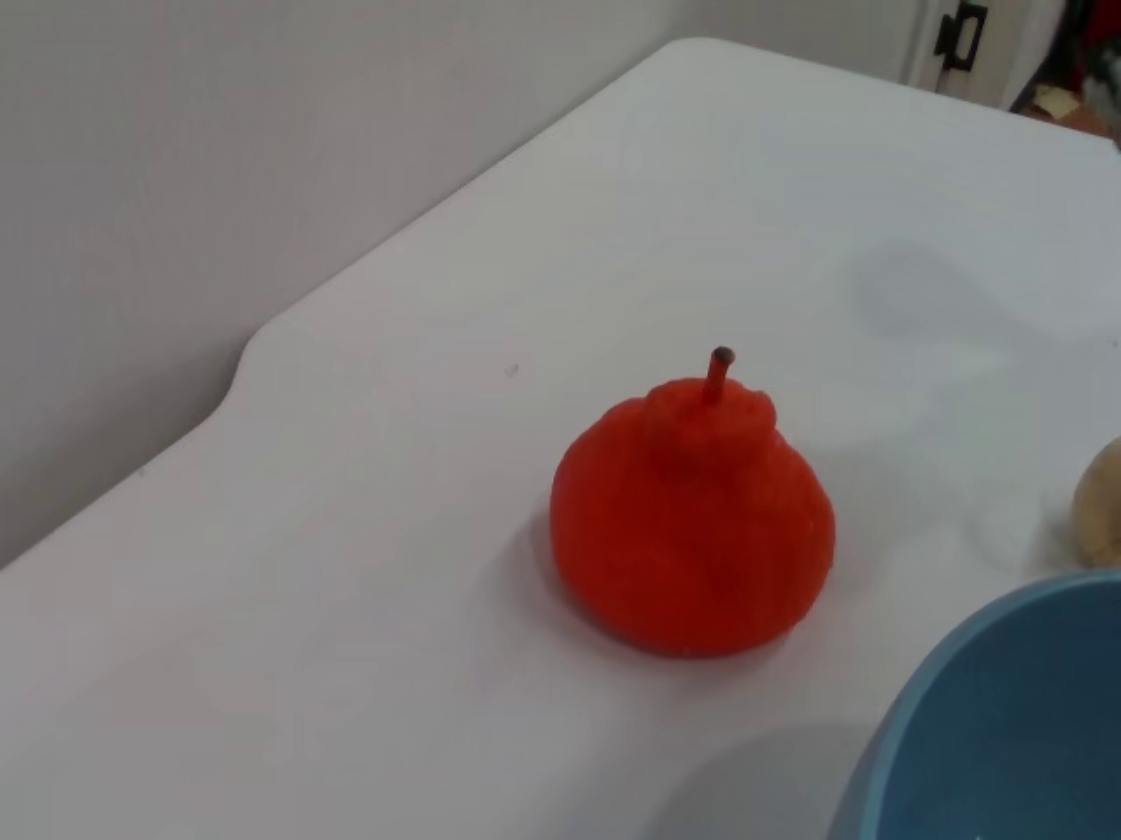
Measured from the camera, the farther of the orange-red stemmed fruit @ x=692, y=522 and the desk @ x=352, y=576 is the desk.
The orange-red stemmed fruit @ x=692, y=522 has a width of 3.1 inches.
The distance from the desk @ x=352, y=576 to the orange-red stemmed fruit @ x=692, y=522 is 4.5 inches.
